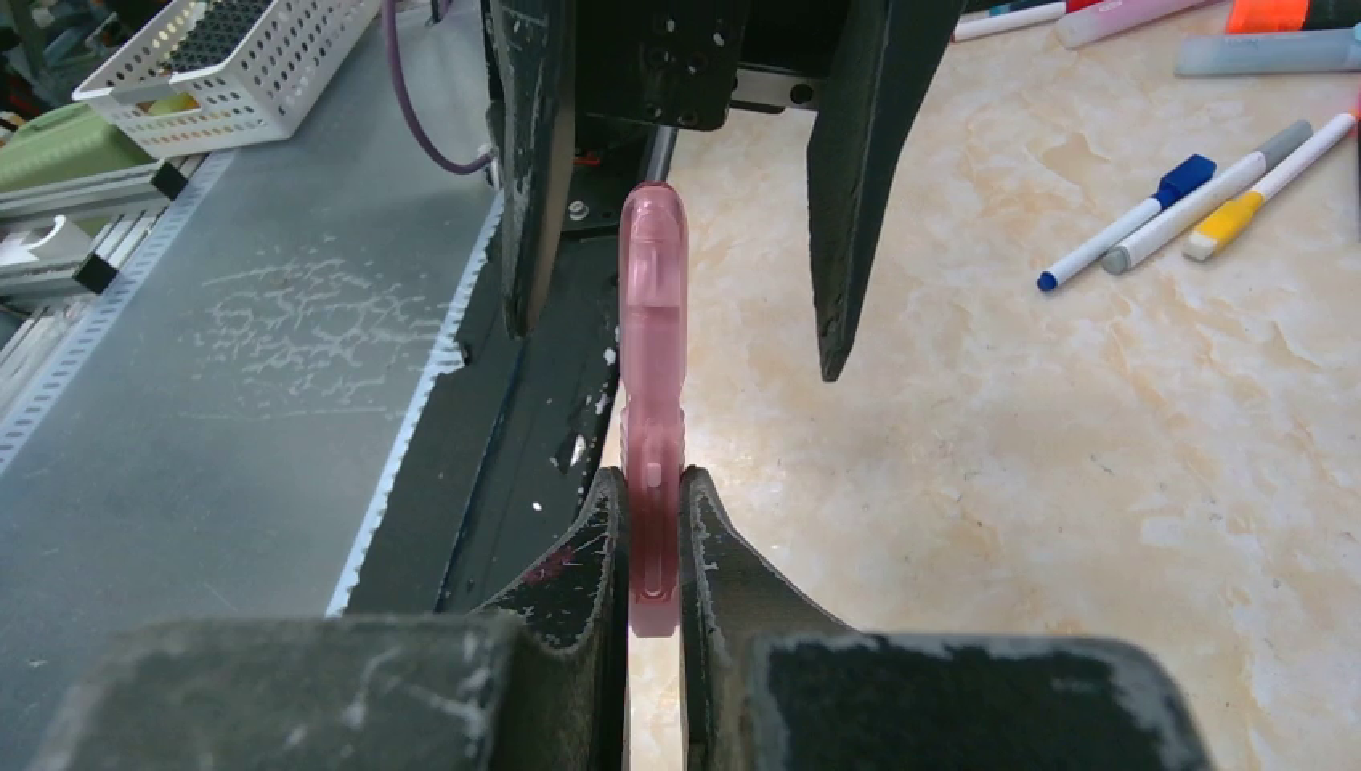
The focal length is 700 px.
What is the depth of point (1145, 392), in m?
0.30
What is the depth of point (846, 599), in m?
0.29
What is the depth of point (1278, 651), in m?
0.23
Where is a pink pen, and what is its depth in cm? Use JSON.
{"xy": [654, 249], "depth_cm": 12.7}
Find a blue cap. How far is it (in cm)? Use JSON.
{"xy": [1193, 172], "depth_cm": 33.4}
